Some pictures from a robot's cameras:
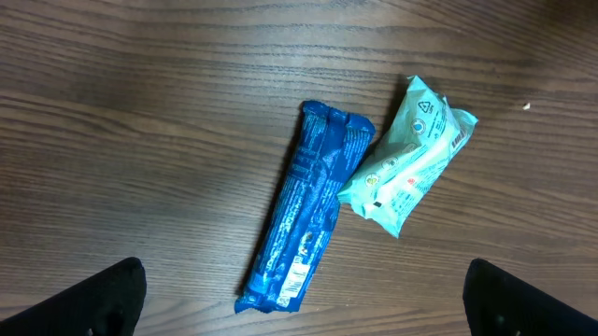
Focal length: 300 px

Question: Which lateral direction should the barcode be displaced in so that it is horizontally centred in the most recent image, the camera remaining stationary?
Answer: left

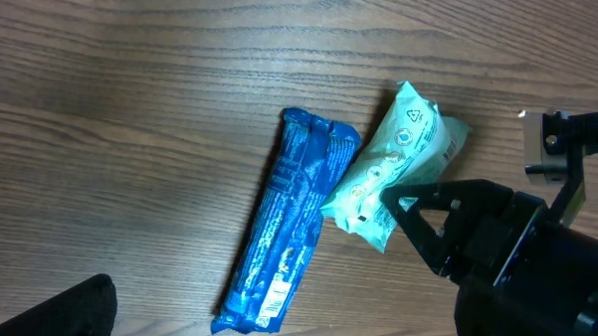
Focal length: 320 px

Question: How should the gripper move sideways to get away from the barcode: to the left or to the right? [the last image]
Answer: left

